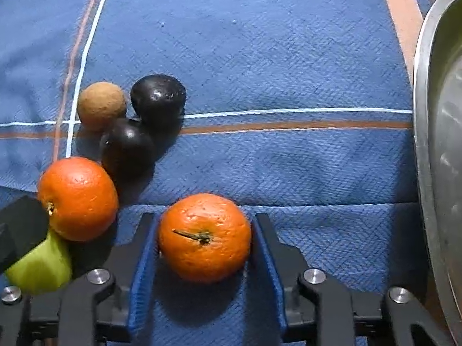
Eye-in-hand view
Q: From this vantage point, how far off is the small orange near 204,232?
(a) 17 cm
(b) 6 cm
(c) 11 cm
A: c
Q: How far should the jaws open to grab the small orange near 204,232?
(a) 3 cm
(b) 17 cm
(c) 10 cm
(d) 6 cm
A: a
